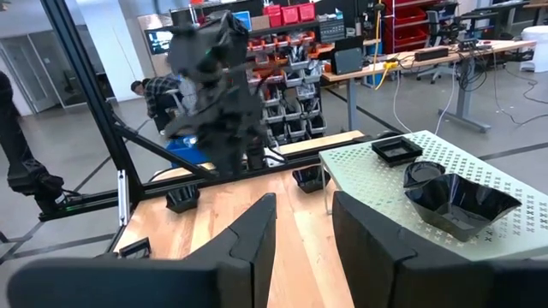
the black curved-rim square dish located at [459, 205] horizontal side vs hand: Right.
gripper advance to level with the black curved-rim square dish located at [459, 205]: 0.211 metres.
